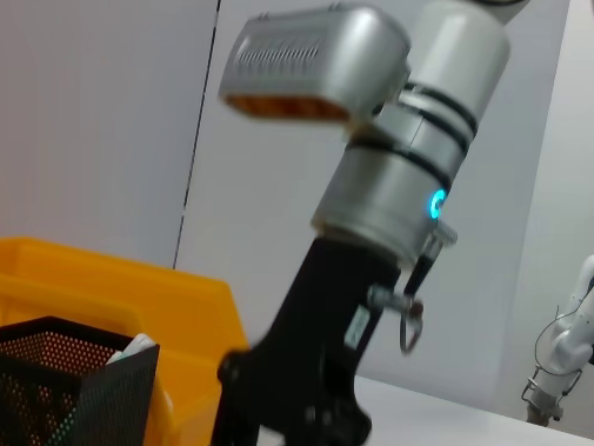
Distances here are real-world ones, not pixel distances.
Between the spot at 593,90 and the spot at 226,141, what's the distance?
188.0 cm
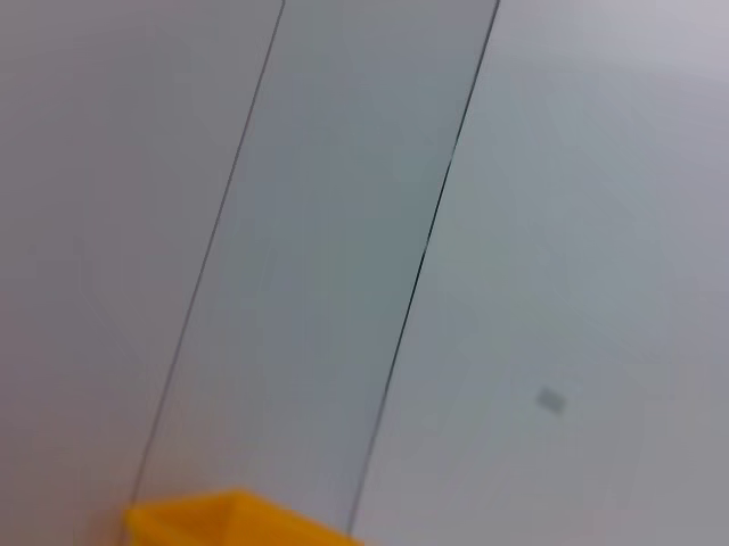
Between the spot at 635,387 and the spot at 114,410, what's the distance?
54.7 cm
